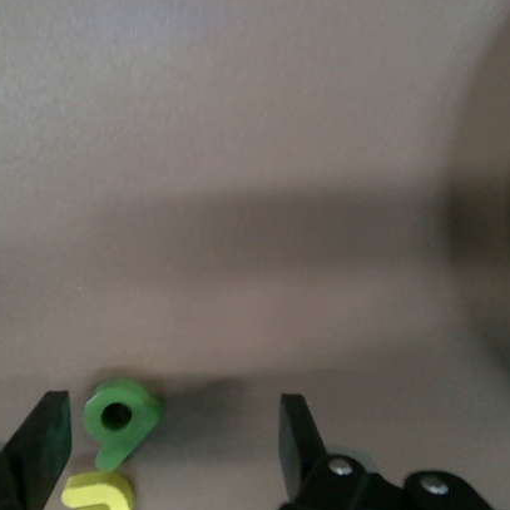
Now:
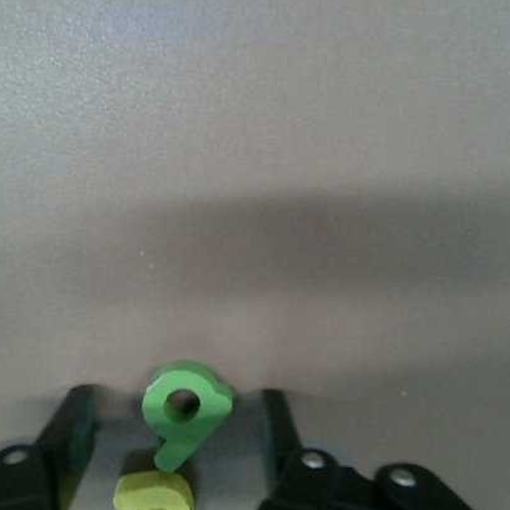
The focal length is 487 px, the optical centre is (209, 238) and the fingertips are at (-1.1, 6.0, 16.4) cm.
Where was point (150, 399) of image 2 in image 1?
[90, 410]
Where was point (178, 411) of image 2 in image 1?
[114, 421]
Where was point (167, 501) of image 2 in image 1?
[108, 497]
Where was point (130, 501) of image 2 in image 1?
[77, 498]
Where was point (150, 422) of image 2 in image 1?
[90, 431]
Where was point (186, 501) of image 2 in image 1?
[124, 497]
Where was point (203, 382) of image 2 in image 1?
[135, 397]
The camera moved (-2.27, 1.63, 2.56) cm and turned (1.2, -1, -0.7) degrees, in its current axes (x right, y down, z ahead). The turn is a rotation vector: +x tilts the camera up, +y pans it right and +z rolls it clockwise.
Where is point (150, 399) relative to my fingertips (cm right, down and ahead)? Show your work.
In image 1: (90, 410)
Lens distortion: small
Corrected for the turn = (90, 410) rotated by (-1.2, 1, 0.7) degrees = (96, 419)
Disparity in x = 96 - 150 = -54 px
Pixels from centre = 96 - 209 = -113 px
Depth = (focal length × move right - pixels from centre × move ahead) / disparity = (487 × (-2.27) - (-113) × 2.56) / (-54) = (-1105.49 - (-289.28)) / (-54) = -816.21 / (-54) = 15.1 cm
Right of the camera = (x - centre x) × depth / focal length = (150 - 209) × 15.1 / 487 = -1.8 cm
Down from the camera = (y - centre y) × depth / focal length = (399 - 238) × 15.1 / 487 = 5.0 cm
Offset = (right, down, depth) - fingertips = (-1.8, 5.0, 15.1) - (-1.1, 6.0, 16.4) = (-0.7, -1.0, -1.3) cm
Would closing now pinch that exact spot? maybe
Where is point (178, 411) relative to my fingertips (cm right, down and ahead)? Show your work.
In image 1: (114, 421)
Lens distortion: small
Corrected for the turn = (114, 421) rotated by (-1.2, 1, 0.7) degrees = (120, 431)
Disparity in x = 120 - 178 = -58 px
Pixels from centre = 120 - 209 = -89 px
Depth = (focal length × move right - pixels from centre × move ahead) / disparity = (487 × (-2.27) - (-89) × 2.56) / (-58) = (-1105.49 - (-227.84)) / (-58) = -877.65 / (-58) = 15.1 cm
Right of the camera = (x - centre x) × depth / focal length = (178 - 209) × 15.1 / 487 = -1.0 cm
Down from the camera = (y - centre y) × depth / focal length = (411 - 238) × 15.1 / 487 = 5.4 cm
Offset = (right, down, depth) - fingertips = (-1.0, 5.4, 15.1) - (-1.1, 6.0, 16.4) = (0.1, -0.6, -1.3) cm
Would closing now pinch that exact spot? yes
